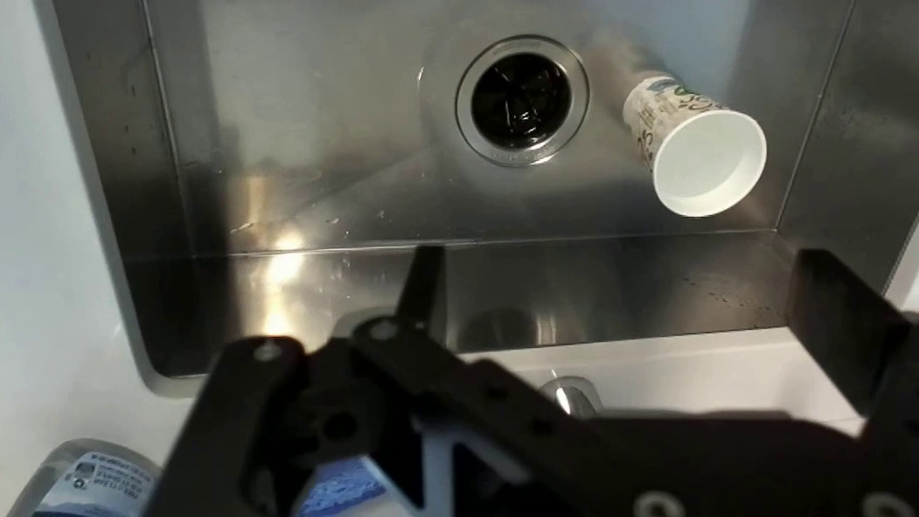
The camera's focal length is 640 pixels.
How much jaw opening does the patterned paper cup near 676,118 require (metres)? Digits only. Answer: 0.082
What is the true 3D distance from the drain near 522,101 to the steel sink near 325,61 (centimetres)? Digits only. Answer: 17.0
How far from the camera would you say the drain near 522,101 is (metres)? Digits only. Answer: 0.564
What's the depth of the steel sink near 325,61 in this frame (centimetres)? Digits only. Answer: 50.3
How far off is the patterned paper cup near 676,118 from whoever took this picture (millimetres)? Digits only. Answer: 466
